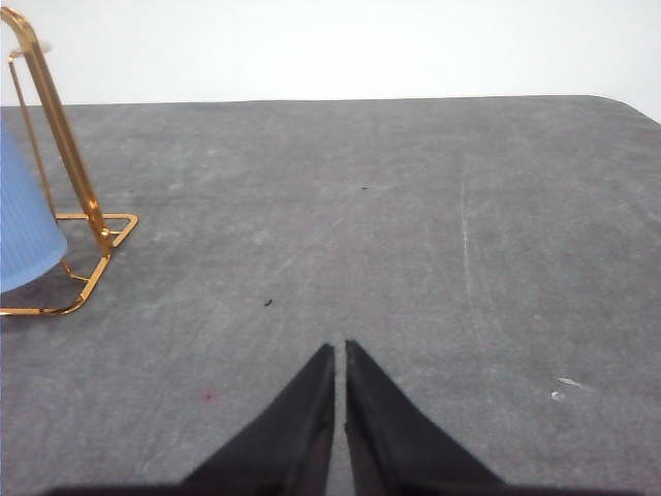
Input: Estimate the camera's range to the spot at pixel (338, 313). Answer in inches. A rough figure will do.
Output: The camera is 12 in from the spot at pixel (338, 313).
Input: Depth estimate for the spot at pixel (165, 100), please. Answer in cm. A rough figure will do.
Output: The depth is 68 cm.
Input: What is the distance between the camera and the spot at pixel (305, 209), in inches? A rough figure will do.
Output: Maybe 16 in.
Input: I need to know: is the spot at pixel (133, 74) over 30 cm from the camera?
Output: yes
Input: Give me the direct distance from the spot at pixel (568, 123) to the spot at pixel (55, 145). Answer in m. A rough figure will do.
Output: Somewhere around 0.62 m.
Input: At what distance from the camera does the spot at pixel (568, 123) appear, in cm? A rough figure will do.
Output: 58 cm, roughly.
